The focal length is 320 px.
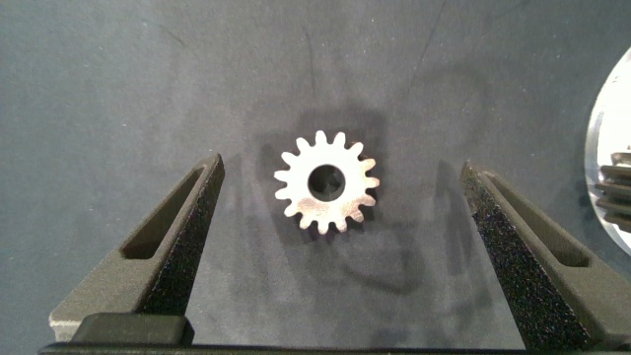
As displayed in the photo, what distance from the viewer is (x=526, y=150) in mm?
155

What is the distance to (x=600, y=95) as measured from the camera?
148mm

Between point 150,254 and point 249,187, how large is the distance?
7.6 cm

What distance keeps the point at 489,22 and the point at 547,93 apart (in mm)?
44

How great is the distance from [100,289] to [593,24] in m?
0.212

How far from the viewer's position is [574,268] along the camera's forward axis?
75mm

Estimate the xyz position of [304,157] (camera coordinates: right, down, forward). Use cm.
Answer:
(-0.5, -0.9, 13.9)

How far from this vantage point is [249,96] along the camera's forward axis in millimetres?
152

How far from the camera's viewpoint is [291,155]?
14.0cm

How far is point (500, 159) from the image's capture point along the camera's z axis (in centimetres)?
15.5

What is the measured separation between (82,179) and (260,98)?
9.8 cm

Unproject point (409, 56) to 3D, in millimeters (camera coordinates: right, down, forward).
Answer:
(44, -56, 149)

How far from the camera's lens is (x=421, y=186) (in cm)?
15.7

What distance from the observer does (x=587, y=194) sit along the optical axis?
0.157 meters

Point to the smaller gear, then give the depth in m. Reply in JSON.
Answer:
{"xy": [327, 184], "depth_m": 0.155}
